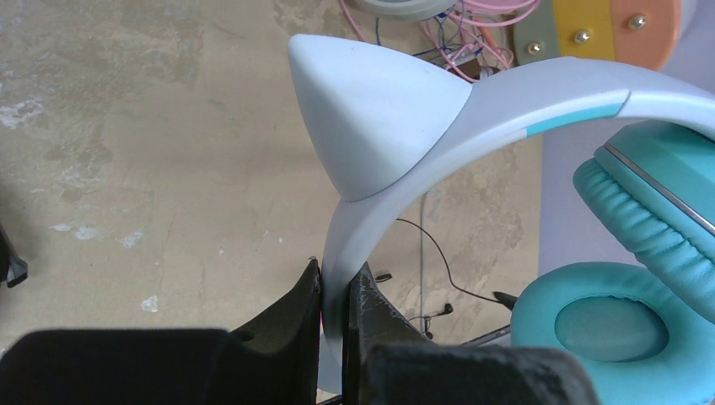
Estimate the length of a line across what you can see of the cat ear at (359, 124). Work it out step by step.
Actual size ≈ 4.2 cm
Edge pixels: (337, 189), (386, 49)
Size in the image = √((386 − 337)² + (189 − 49)²) = 148 px
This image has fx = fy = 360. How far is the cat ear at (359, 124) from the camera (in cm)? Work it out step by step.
Distance from the camera = focal length × actual size / size in the image = 360 × 4.2 / 148 = 10.2 cm
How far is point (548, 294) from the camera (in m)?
0.186
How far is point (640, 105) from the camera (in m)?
0.087
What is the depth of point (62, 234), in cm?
32.0
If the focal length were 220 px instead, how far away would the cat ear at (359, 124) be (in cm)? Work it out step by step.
Distance from the camera = focal length × actual size / size in the image = 220 × 4.2 / 148 = 6.2 cm
